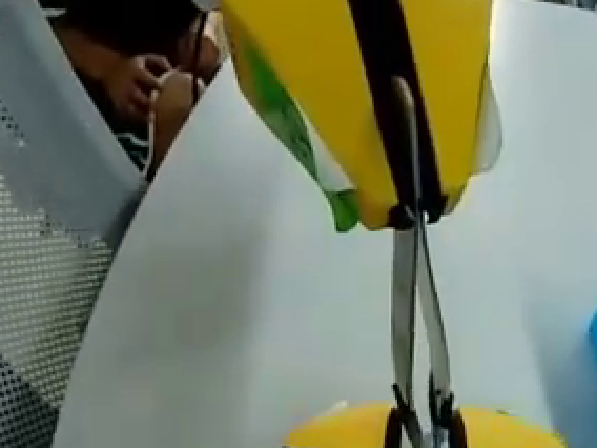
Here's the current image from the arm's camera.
excess range of pixel (295, 388) relative to pixel (429, 32) (metres):
0.10
which nearer pixel (324, 253) vs pixel (509, 446):
pixel (509, 446)
lens-to-pixel (131, 404) distance (metres):
0.16
